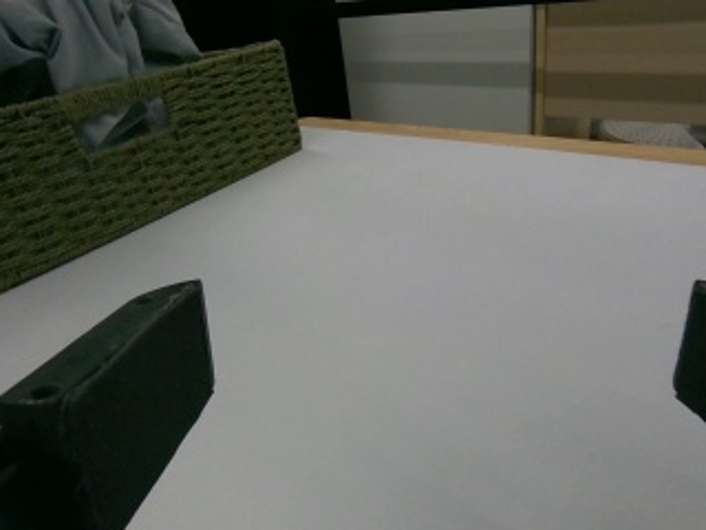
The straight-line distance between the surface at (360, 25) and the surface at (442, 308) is one hundred sixty centimetres.
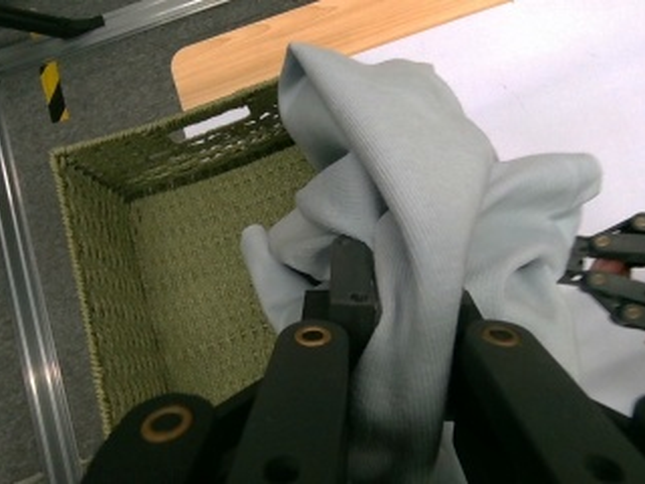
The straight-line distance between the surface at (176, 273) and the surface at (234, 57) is twenty-seven centimetres.
